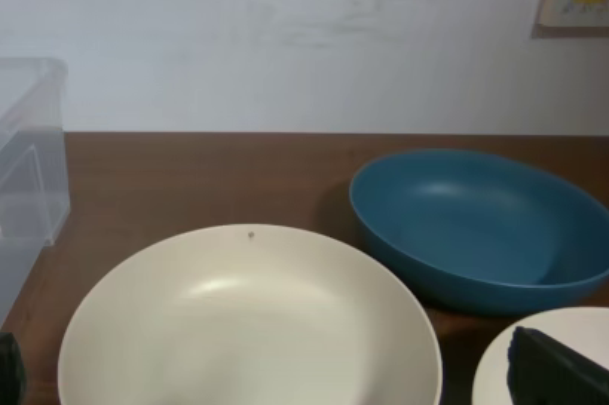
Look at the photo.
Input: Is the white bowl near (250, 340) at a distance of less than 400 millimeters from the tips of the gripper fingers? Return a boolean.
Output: True
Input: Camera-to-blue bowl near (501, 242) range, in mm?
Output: Close to 421 millimeters.
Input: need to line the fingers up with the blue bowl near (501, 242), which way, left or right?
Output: right
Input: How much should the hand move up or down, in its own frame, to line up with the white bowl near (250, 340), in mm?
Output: Move the gripper 159 millimeters down.
